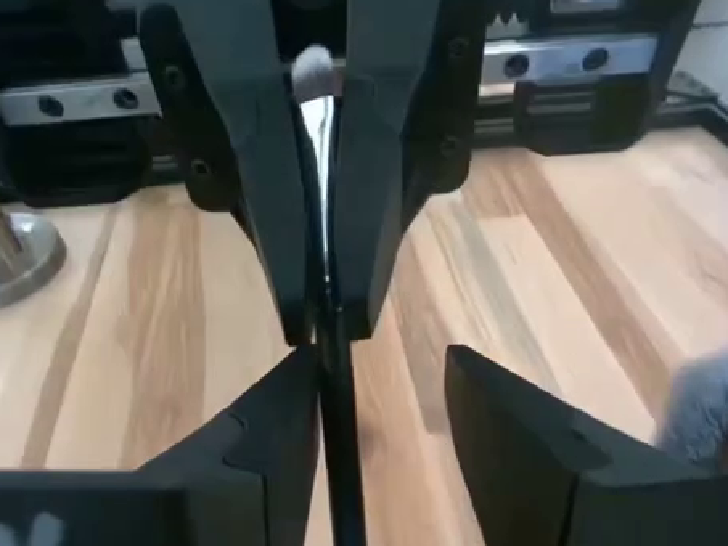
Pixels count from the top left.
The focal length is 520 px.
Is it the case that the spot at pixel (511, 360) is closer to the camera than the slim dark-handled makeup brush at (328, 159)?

no

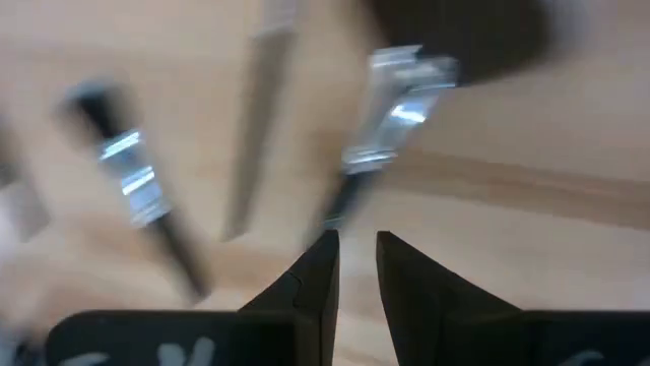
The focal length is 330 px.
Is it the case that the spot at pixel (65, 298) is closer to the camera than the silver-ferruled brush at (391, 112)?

no

